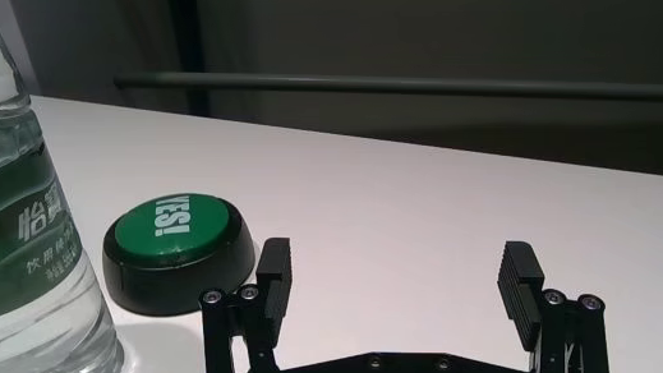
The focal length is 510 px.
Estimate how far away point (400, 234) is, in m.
0.358
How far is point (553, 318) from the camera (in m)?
0.135
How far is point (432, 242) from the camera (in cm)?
35.1
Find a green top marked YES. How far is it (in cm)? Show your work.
Location: (179, 245)
Opposite edges: (116, 227), (227, 224)
Apparent span = sqrt((227 - 116)^2 + (227 - 224)^2) = 111 px
True span: about 6.6 cm
Distance from the camera = focal length * true span / apparent span = 510 * 6.6 / 111 = 30.3 cm
